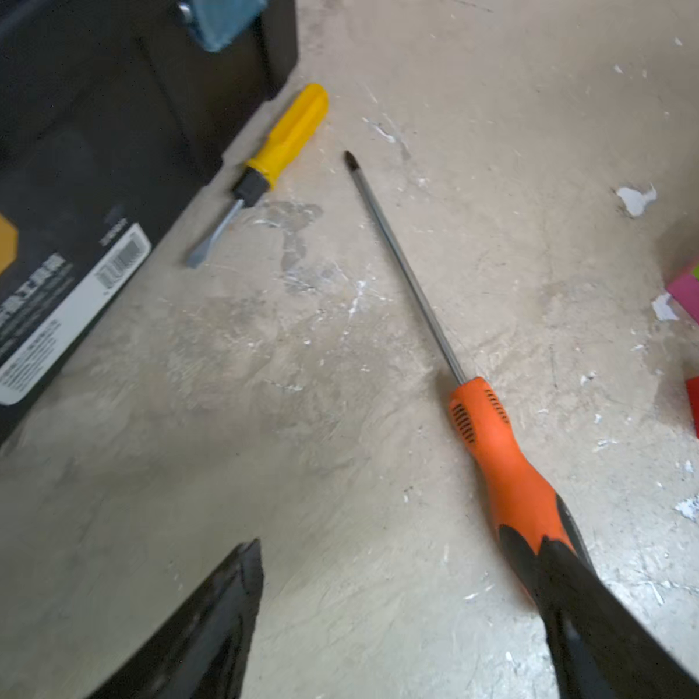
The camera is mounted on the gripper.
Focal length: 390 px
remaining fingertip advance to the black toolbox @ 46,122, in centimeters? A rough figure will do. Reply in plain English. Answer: The forward distance from the fingertips along the gripper's pointing direction to the black toolbox @ 46,122 is 7 centimeters.
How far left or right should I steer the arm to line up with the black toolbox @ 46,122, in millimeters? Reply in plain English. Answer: Taken left-right from the claw, the black toolbox @ 46,122 is located 109 millimeters left.
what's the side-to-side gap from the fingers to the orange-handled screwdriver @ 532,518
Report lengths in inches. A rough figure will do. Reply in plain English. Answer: The lateral shift required before the jaws line up with the orange-handled screwdriver @ 532,518 is 2 inches right.
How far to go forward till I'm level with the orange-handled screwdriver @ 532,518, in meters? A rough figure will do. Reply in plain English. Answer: The approach depth from the fingertips to the orange-handled screwdriver @ 532,518 is about 0.05 meters.
